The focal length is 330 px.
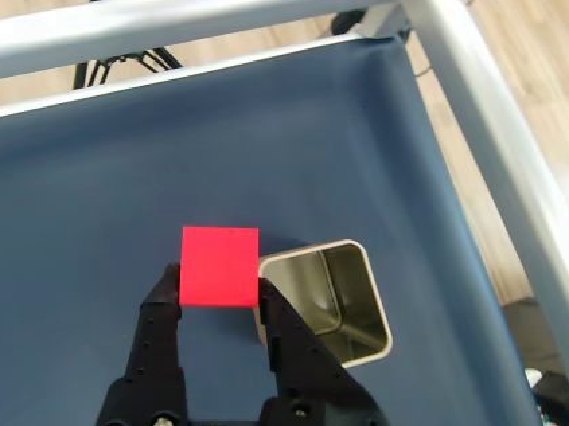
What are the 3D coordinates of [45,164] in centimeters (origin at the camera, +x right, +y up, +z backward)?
(-19.2, 3.8, -23.7)

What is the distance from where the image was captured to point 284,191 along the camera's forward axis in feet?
0.900

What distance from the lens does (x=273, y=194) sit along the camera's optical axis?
0.272m

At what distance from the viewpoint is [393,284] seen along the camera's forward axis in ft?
0.931

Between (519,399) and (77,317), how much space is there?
0.339 m

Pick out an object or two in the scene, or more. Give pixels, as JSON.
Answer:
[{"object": "red cube", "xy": [219, 266]}]

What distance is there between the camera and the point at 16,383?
221 millimetres

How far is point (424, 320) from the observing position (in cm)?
28.5

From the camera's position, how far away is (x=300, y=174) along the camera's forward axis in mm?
279

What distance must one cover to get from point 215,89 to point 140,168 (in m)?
0.093

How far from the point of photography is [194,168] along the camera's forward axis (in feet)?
0.858

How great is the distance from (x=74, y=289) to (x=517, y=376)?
343 mm

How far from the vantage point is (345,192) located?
285mm

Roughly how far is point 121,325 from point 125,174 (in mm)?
118

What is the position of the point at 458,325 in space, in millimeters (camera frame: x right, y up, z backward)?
(132, -87, -290)
